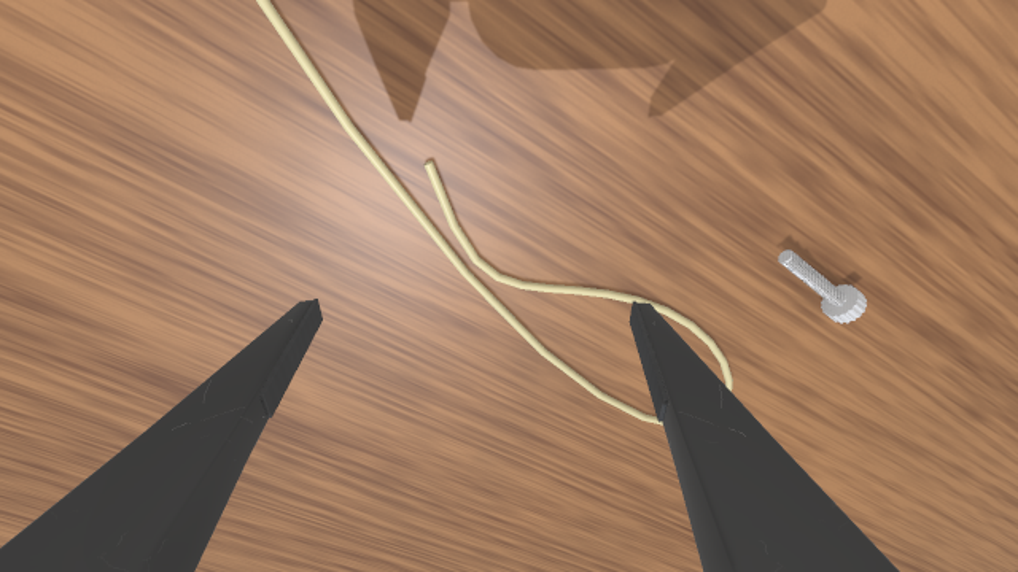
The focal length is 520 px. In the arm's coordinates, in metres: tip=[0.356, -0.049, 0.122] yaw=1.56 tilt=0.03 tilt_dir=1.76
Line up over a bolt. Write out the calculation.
Bolt: pixel (834, 299)
Spot straight below the gripper: (483, 193)
Error right in the picture ≈ 0.133 m
Error up in the picture ≈ -0.040 m
Picture right, in the arm's axes = (cos(yaw), sin(yaw)) = (cos(1.56), sin(1.56)) = (0.011, 1.000)
Picture up, in the arm's axes = (-sin(yaw), cos(yaw)) = (-1.000, 0.011)
Move = error right × picture right + error up × picture up = 0.133 × (0.011, 1.000) + (-0.040) × (-1.000, 0.011) = (0.041, 0.133) m
Goal = tip + move = (0.356, -0.049) + (0.041, 0.133) = (0.397, 0.084) m
Length of the move = √(0.041² + 0.133²) = 0.139 m
Lined up before the move (within 0.02 m)? 0.139 ≥ 0.02, so no
